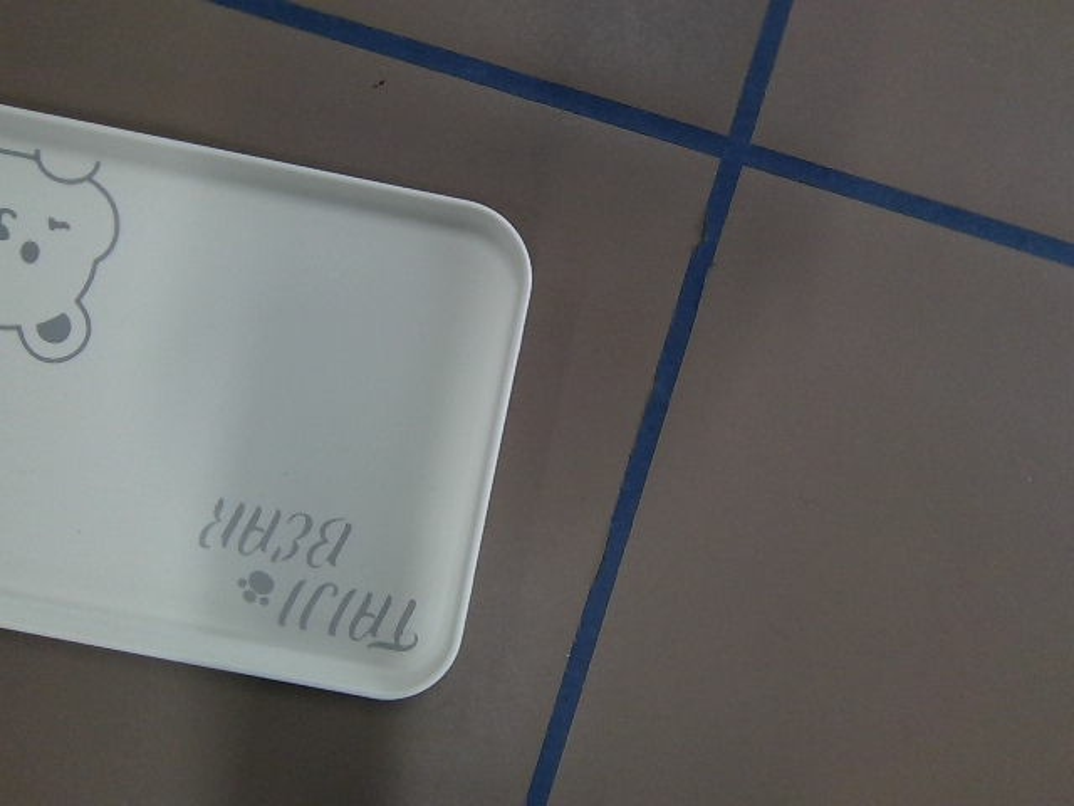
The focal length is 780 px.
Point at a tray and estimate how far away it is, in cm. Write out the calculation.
Pixel: (259, 353)
Edge pixels: (175, 658), (272, 162)
Apparent size = √((272 - 175)² + (658 - 162)²) = 505 px
Real size ≈ 22.5 cm
Depth = focal length × real size / apparent size = 780 × 22.5 / 505 = 34.8 cm
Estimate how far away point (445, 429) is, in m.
0.349
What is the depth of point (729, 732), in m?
0.365
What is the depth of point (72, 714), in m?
0.355
